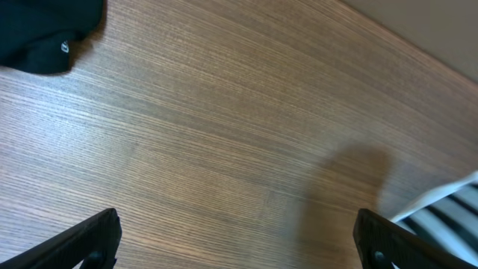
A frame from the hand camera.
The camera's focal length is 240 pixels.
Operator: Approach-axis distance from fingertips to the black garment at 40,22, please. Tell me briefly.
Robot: Close to 6.8 inches.
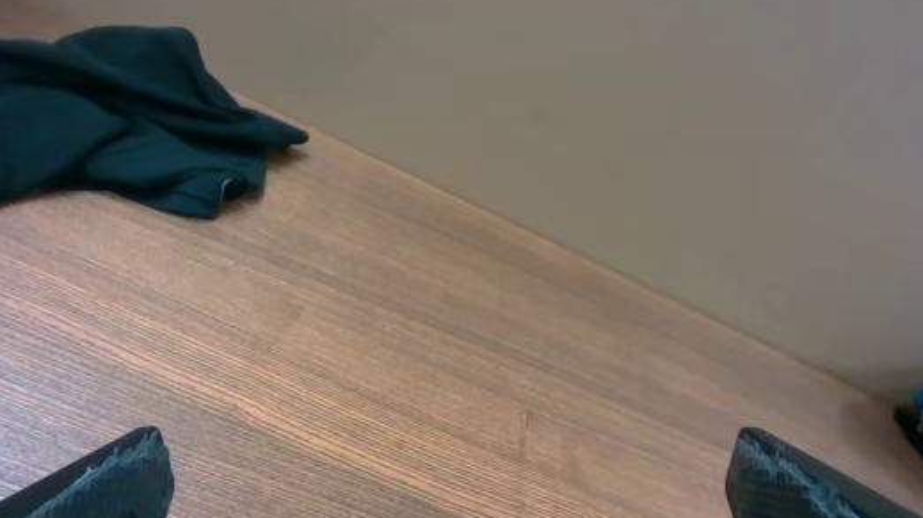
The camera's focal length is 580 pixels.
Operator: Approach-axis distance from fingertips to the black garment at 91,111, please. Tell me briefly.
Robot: Close to 12.9 inches.
